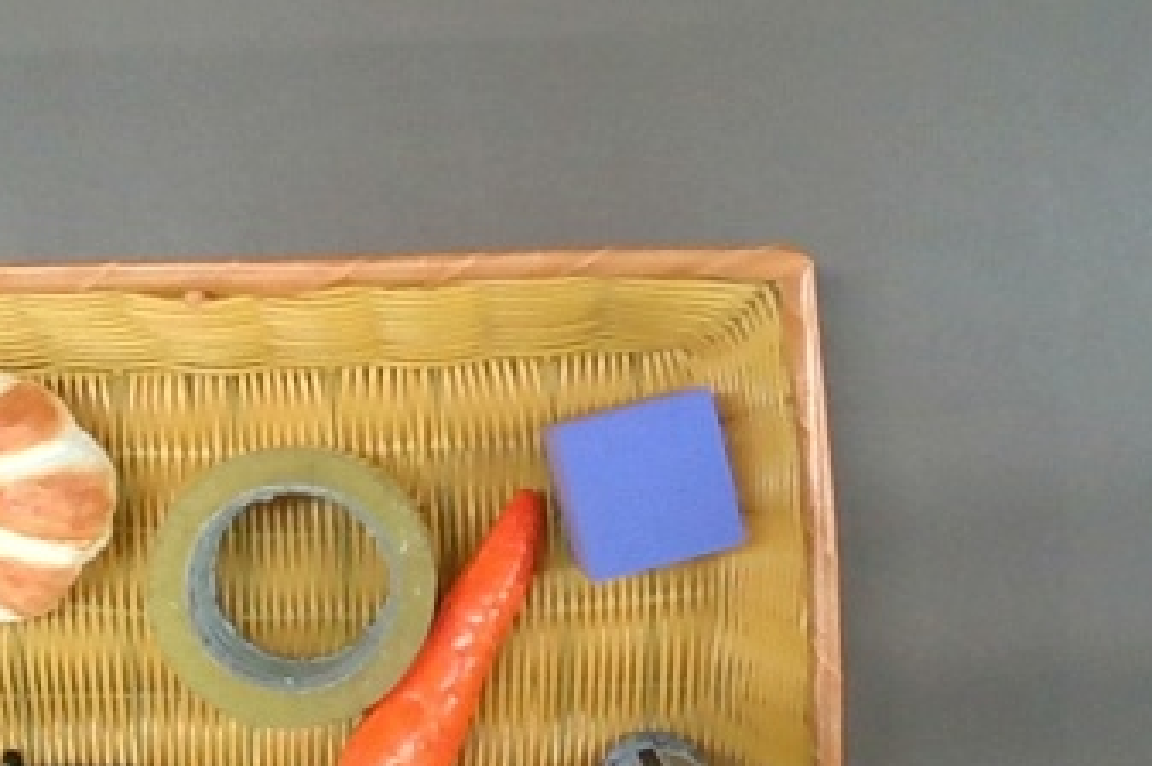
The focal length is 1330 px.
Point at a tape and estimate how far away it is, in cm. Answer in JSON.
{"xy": [271, 692], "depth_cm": 51.4}
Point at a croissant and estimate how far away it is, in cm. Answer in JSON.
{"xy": [35, 473], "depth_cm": 50.6}
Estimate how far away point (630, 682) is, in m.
0.56
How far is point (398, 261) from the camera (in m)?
0.49
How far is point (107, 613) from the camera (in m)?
0.56
